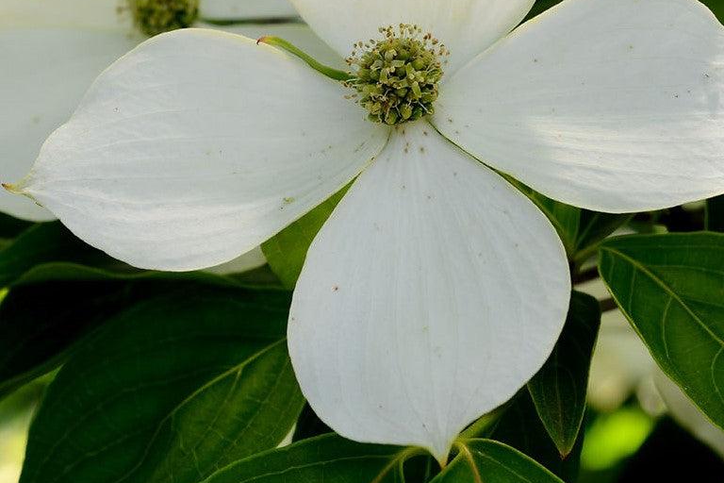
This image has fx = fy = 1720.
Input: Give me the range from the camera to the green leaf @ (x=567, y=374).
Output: Roughly 20.7 cm from the viewpoint.
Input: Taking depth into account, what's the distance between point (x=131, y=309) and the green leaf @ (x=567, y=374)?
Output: Roughly 6.1 cm.
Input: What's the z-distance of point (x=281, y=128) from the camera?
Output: 20.5 cm or so.
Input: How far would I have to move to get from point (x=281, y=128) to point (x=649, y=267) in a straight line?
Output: That's roughly 5.0 cm.
